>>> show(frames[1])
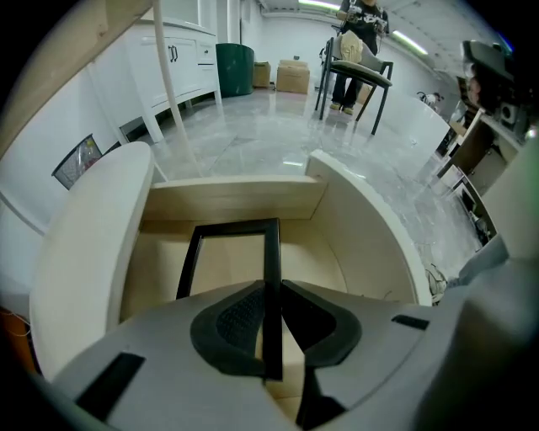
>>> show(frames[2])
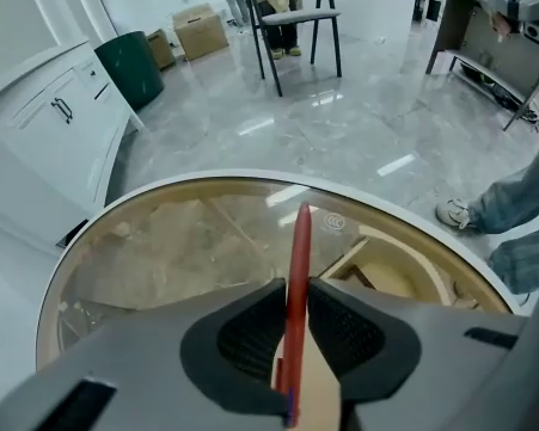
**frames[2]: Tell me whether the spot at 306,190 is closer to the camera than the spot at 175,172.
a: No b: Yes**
b: Yes

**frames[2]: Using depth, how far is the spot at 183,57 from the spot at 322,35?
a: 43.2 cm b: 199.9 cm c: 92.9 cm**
b: 199.9 cm

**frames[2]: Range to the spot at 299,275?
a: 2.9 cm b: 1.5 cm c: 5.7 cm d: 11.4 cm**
d: 11.4 cm

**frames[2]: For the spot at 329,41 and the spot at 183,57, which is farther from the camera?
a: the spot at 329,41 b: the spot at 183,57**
b: the spot at 183,57

